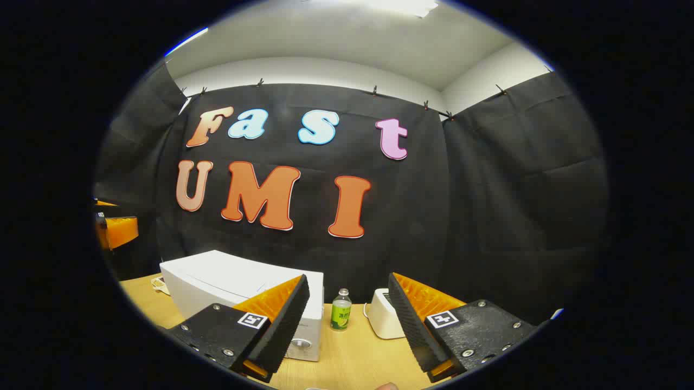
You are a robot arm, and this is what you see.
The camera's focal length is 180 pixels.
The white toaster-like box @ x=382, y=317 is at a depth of 410 mm.
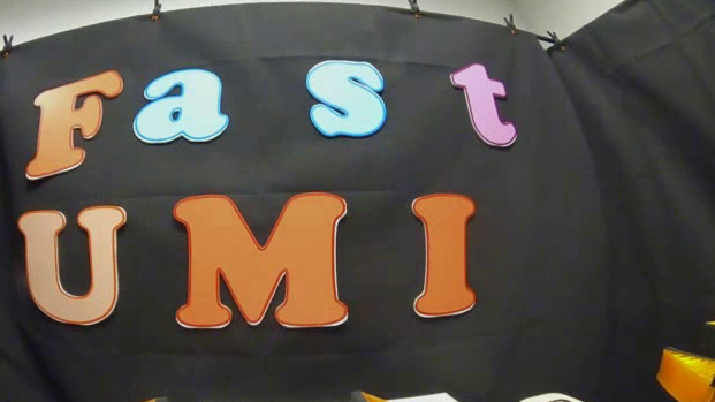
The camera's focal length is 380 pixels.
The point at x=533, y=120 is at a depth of 996 mm.
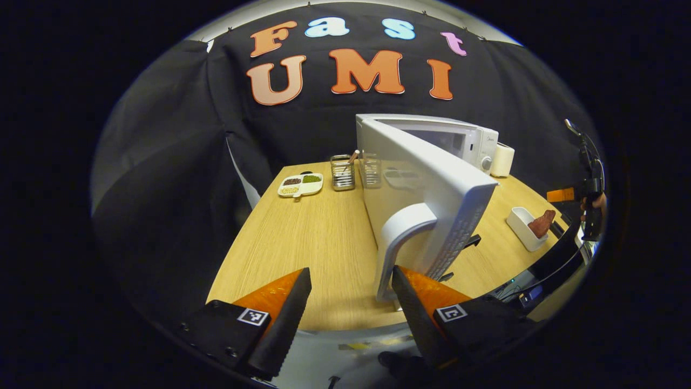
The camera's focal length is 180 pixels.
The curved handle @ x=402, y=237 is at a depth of 107 mm.
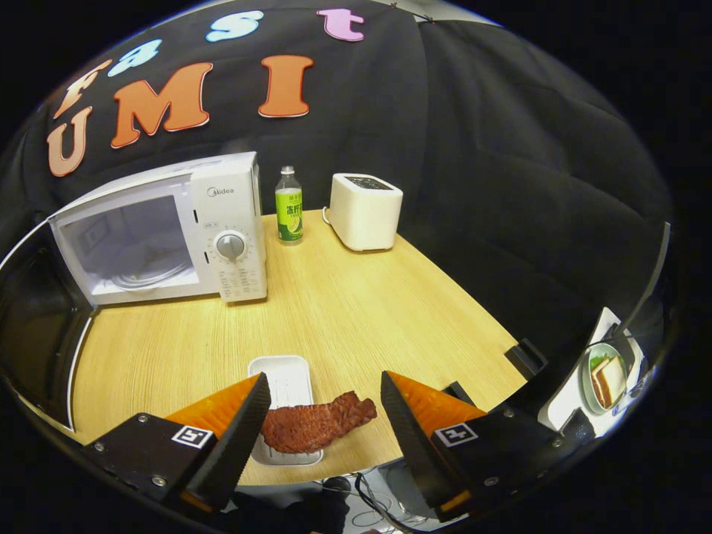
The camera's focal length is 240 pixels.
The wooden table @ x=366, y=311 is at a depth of 392 mm.
